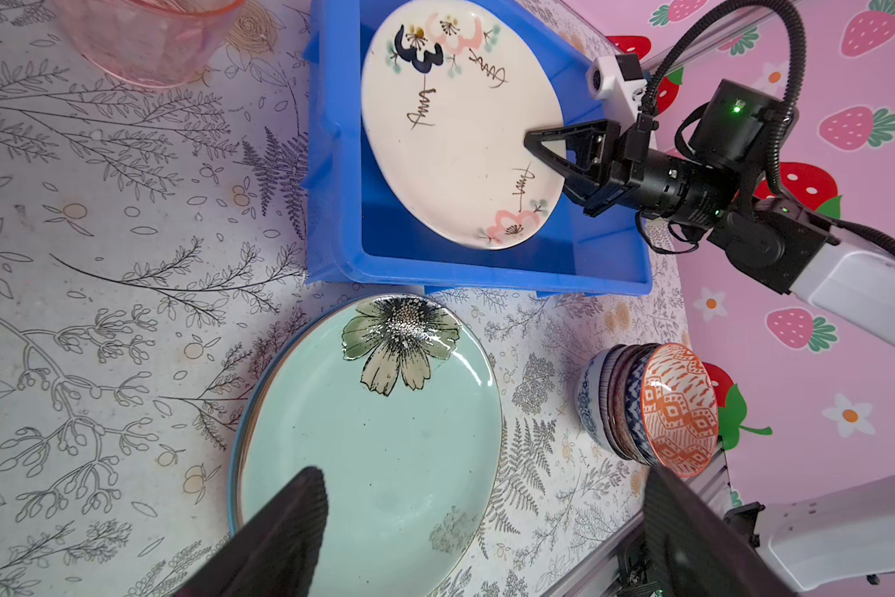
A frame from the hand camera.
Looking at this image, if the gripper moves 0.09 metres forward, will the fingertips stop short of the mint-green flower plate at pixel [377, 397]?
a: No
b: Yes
b
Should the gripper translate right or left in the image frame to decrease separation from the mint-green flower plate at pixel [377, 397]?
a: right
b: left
b
